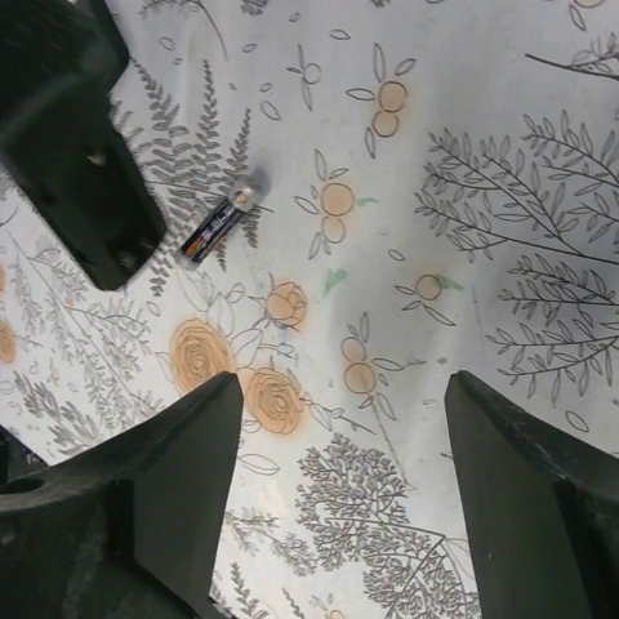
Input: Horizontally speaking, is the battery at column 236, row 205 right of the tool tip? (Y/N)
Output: N.
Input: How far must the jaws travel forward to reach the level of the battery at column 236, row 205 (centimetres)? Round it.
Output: 8
